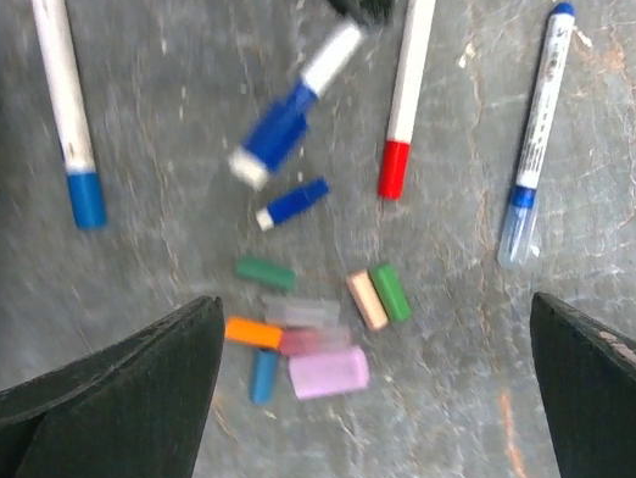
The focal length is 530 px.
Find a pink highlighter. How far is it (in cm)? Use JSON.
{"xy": [329, 373], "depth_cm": 27.8}
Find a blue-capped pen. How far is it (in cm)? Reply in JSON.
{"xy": [519, 224], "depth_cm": 27.2}
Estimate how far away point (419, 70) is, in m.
0.27
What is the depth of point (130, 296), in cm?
29.7
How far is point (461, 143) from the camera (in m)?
0.28
